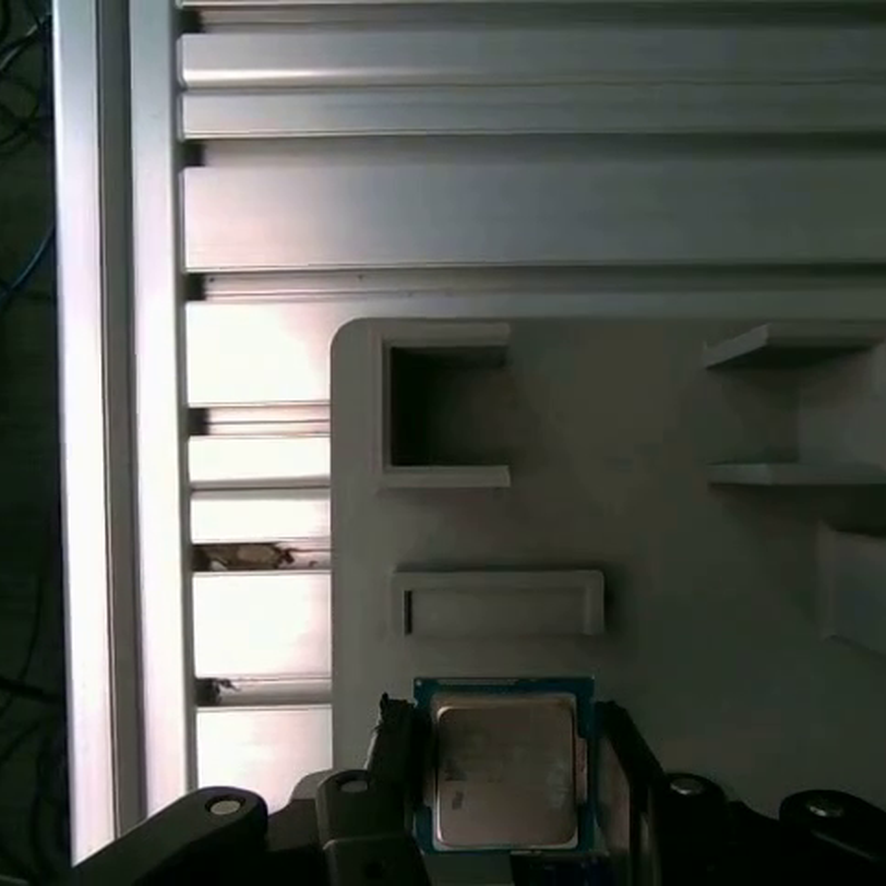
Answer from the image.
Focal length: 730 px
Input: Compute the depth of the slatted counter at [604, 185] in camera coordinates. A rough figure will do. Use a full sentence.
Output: The distance between the lens and the slatted counter at [604, 185] is 22 cm.
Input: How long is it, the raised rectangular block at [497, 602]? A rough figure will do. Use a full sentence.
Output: At its longest, the raised rectangular block at [497, 602] measures roughly 6 cm.
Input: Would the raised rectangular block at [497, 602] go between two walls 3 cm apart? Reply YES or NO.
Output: YES
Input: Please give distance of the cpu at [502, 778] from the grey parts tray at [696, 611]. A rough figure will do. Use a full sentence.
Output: The segment joining the cpu at [502, 778] and the grey parts tray at [696, 611] has a length of 9 cm.
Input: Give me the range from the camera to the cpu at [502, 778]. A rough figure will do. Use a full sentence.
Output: Looking through the camera, the cpu at [502, 778] is about 15 cm away.
